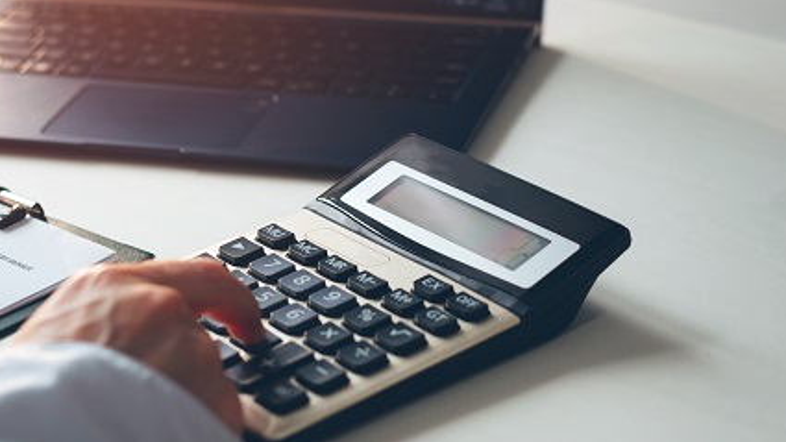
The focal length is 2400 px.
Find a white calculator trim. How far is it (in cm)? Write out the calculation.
Pixel: (450, 246)
Opposite edges: (352, 187), (559, 265)
Apparent size = √((559 − 352)² + (265 − 187)²) = 221 px
True size ≈ 9.1 cm
Distance from the camera = focal length × true size / apparent size = 2400 × 9.1 / 221 = 98.8 cm
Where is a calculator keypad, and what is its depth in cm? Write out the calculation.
Pixel: (339, 322)
Opposite edges: (209, 330), (513, 315)
Apparent size = √((513 − 209)² + (330 − 315)²) = 304 px
True size ≈ 12.0 cm
Distance from the camera = focal length × true size / apparent size = 2400 × 12.0 / 304 = 94.7 cm
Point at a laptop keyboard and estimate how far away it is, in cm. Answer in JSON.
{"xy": [228, 49], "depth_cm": 124.1}
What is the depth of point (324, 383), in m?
0.92
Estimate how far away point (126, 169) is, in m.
1.14
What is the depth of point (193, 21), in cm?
127.6
